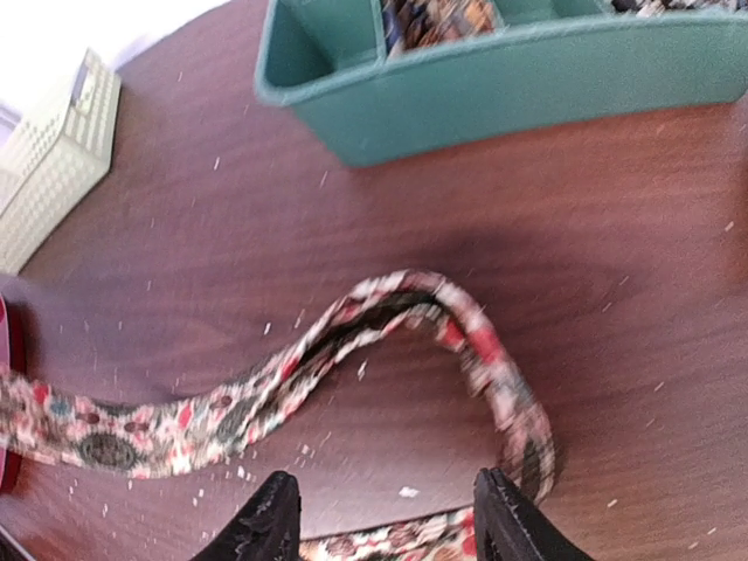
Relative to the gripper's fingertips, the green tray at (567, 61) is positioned 8.4cm right, 11.8cm up and 11.2cm forward.
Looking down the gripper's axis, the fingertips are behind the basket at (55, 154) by 26.5cm.
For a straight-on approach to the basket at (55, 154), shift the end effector 33.7cm left and 8.4cm up.
